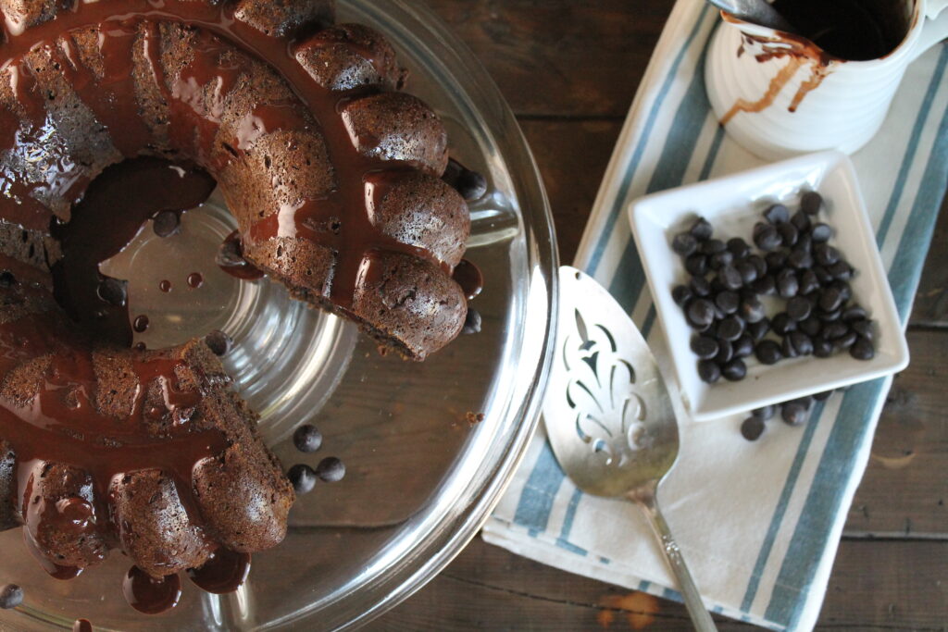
<question>the white square dish how wide
I need it in cm.</question>
<answer>11.1</answer>
